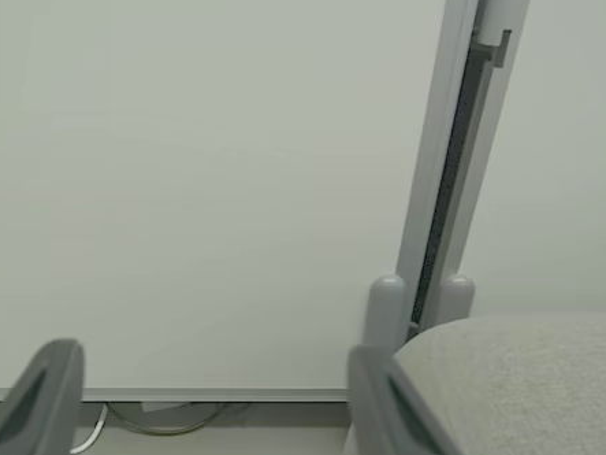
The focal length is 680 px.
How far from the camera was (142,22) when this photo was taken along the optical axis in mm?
617

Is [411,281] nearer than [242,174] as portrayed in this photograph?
No

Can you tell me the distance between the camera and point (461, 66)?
67.5 centimetres

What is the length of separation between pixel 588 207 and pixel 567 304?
0.121 m

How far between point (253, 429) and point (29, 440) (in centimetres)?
81.2

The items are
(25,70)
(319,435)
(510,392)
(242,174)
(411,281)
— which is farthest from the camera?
(319,435)

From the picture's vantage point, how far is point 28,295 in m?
0.708

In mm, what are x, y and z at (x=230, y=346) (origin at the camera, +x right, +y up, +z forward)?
(-85, -138, 772)

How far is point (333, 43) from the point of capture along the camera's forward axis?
0.648 meters

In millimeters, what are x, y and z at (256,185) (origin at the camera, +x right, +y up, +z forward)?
(-49, 42, 695)

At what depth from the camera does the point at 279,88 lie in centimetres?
65.8

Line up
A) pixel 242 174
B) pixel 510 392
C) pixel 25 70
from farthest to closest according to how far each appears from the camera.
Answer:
pixel 242 174 → pixel 25 70 → pixel 510 392

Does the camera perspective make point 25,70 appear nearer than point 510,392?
No

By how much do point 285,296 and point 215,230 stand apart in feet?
0.370

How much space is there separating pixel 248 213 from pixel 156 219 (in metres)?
0.096

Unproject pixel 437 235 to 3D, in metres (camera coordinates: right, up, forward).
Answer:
(0.144, -0.010, 0.762)

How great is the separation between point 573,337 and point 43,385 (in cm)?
42.9

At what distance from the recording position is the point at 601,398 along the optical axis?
39.0 centimetres

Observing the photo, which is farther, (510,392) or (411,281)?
(411,281)

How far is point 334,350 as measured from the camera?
31.12 inches

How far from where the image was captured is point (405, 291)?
2.533 feet

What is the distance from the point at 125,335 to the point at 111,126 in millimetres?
240

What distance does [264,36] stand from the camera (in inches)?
25.10
